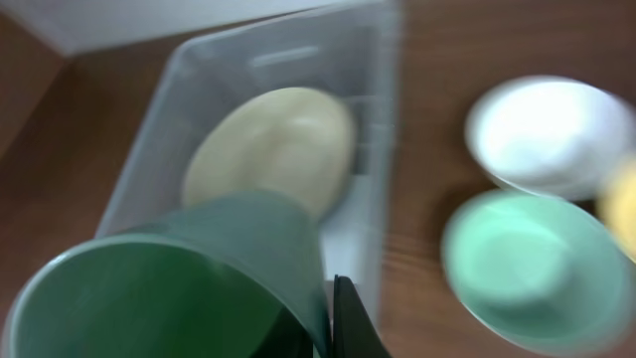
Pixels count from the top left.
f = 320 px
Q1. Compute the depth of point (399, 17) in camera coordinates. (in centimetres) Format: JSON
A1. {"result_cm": 47.9}

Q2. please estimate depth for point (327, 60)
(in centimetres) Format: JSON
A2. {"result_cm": 38.0}

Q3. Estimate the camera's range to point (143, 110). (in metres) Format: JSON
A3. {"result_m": 0.622}

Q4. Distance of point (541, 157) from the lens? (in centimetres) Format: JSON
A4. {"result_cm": 31.9}

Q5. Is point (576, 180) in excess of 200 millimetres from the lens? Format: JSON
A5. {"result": true}

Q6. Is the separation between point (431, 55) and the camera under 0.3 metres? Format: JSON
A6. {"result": false}

